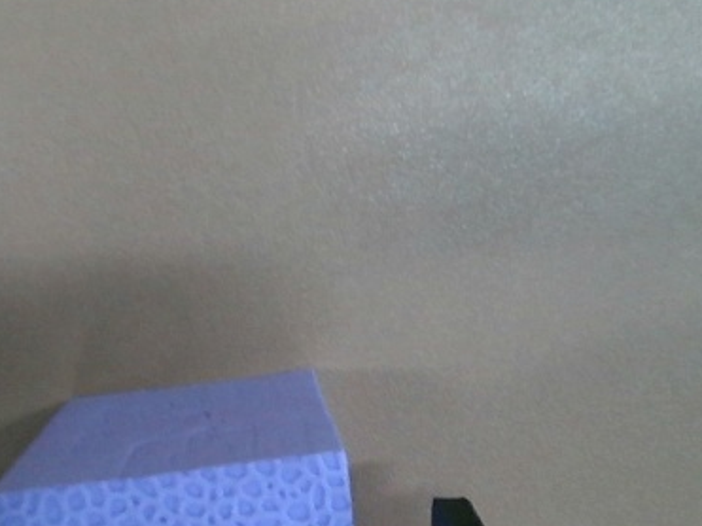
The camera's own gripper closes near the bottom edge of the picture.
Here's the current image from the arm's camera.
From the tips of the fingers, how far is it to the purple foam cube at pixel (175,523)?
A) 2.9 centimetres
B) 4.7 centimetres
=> B
